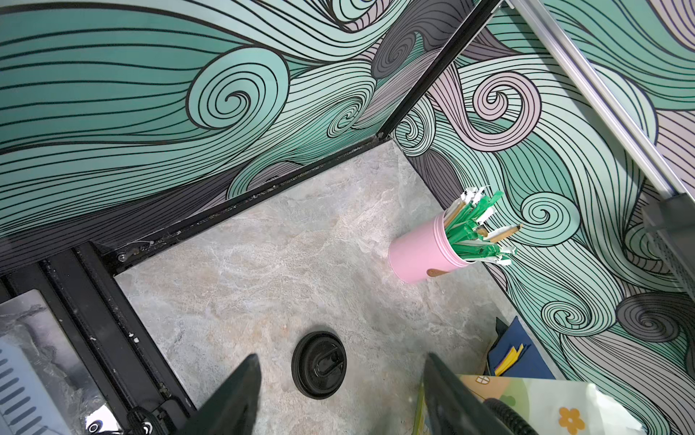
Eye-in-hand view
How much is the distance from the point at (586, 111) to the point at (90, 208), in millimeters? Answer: 842 millimeters.
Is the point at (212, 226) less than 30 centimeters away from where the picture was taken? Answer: No.
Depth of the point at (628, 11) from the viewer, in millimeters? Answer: 414 millimeters.
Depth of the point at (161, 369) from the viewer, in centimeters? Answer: 30.8 centimeters.
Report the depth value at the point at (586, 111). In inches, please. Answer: 19.6 inches.
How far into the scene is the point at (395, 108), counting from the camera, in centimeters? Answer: 71.2 centimeters.
